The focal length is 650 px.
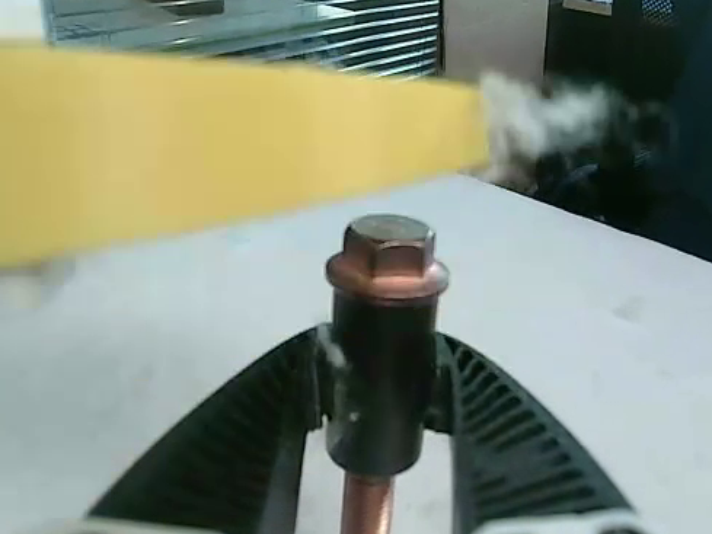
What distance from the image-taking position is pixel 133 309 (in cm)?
35.2

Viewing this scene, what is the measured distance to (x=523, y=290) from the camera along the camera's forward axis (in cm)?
37.9

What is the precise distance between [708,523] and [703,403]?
7.0 cm

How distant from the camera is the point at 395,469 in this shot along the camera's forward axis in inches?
5.15

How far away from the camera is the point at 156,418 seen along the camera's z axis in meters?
0.291

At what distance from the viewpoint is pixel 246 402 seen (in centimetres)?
11.0

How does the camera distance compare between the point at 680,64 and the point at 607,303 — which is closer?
the point at 607,303

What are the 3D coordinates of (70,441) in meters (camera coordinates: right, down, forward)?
(-0.115, 0.070, 0.279)

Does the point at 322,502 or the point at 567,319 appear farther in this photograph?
the point at 567,319

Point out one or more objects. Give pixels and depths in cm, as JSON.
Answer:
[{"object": "copper bolt", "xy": [388, 274], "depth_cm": 11.7}]

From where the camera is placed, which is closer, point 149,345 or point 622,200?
point 149,345

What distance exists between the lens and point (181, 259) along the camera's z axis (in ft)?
1.283

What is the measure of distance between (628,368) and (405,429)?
0.236 metres

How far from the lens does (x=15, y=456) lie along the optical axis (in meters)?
0.271

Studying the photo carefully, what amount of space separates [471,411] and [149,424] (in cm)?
21.4

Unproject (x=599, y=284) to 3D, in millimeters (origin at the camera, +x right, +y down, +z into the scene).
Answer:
(146, 11, 386)

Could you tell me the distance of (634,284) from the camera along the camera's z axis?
1.273 ft

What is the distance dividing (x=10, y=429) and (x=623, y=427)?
0.262 metres
